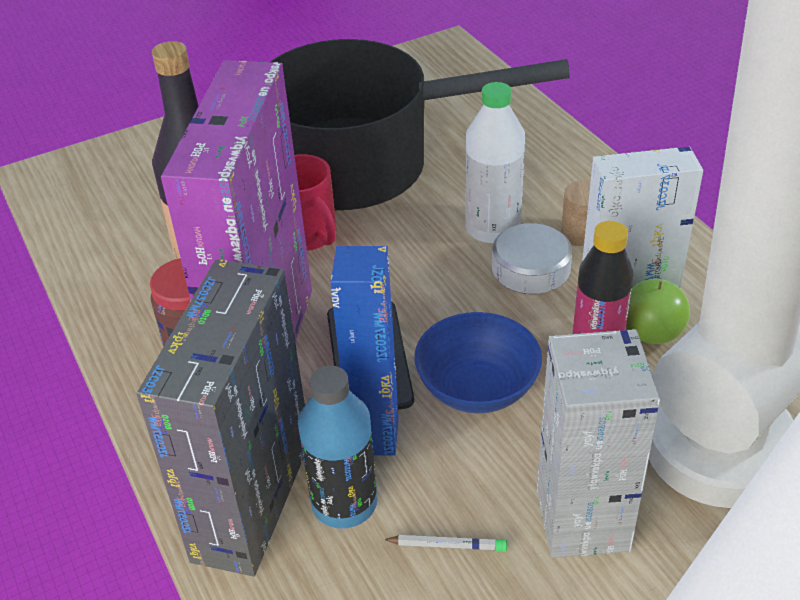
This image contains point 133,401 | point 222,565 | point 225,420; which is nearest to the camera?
point 225,420

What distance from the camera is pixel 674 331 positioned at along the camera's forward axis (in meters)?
1.022

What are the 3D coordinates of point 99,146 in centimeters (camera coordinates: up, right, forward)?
(19.8, -38.8, 135.3)

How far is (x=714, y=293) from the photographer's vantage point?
0.805 metres

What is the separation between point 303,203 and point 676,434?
46.6 cm

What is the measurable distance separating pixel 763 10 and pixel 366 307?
14.35 inches

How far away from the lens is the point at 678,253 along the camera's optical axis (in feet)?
3.429

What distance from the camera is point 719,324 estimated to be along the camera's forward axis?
81.6 cm

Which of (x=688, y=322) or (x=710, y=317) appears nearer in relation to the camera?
(x=710, y=317)

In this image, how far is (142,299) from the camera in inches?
44.67

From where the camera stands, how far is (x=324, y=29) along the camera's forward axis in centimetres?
324.1

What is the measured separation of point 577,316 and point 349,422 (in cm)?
28.2

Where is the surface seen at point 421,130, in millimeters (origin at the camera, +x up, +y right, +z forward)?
(201, 25, 1242)

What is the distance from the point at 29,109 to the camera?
297.0 cm

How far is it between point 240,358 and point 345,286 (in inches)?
4.20

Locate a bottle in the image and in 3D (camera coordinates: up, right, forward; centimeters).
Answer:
(337, 451), at (-12.1, -5.0, 83.7)

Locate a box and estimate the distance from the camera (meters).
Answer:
[647, 207], 1.000 meters

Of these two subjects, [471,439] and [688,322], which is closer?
[471,439]

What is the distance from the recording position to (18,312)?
2350 millimetres
